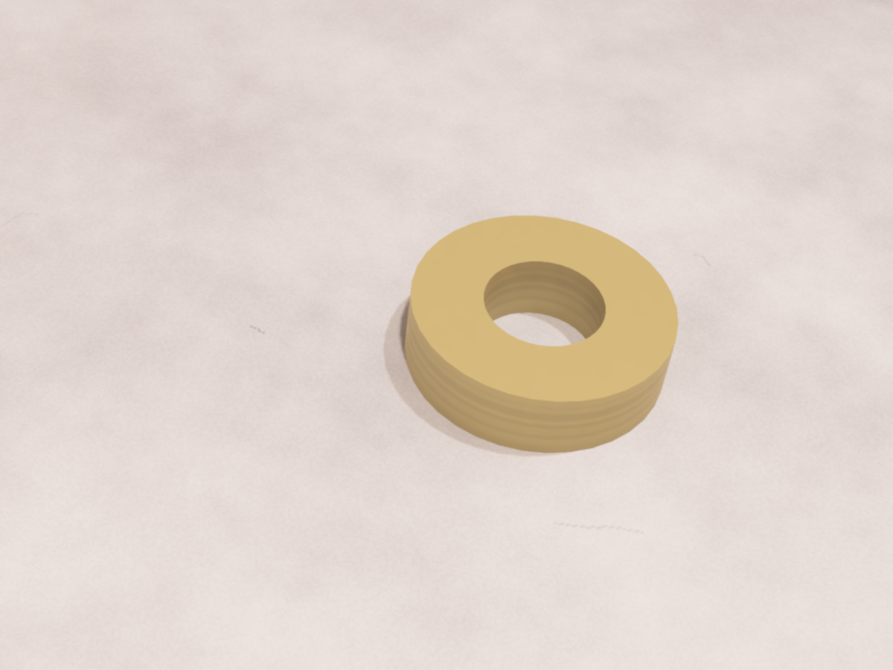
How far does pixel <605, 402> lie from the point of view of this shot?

36.6 cm

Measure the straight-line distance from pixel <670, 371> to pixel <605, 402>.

4.1 cm

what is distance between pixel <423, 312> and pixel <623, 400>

5.5 cm

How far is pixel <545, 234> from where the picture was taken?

40.6 cm

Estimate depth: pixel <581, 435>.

37.3 cm

